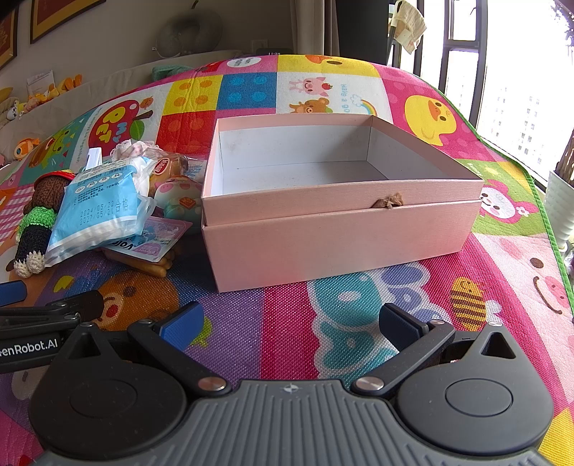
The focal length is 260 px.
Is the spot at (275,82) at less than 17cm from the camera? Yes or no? no
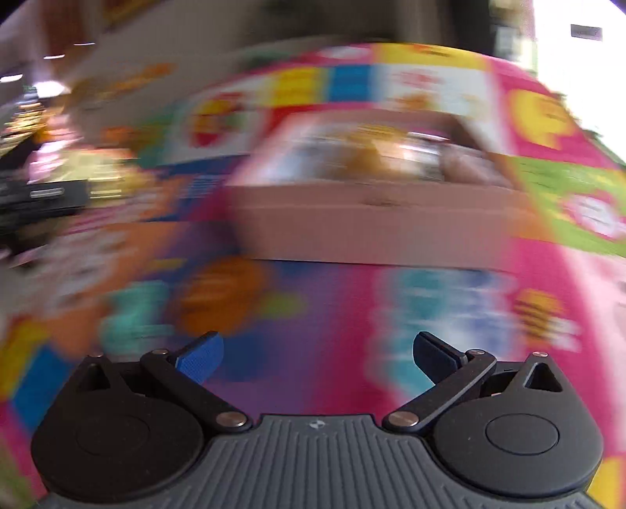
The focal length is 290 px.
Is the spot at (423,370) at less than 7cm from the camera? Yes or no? no
